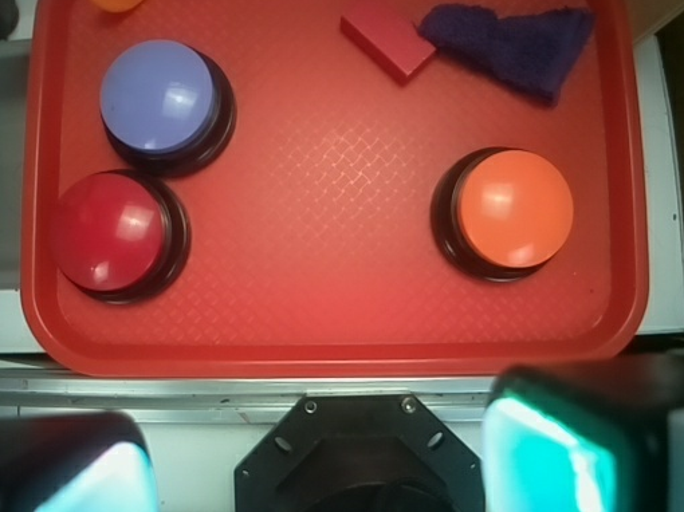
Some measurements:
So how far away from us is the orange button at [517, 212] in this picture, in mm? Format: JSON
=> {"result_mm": 269}
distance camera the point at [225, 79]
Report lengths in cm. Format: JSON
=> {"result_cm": 28.9}
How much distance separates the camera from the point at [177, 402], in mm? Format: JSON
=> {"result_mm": 275}
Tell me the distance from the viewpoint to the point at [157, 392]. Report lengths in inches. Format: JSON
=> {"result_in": 10.8}
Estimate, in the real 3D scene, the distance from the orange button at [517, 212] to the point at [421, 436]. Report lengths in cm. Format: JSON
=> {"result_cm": 14.6}
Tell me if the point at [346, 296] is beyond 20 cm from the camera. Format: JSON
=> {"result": true}
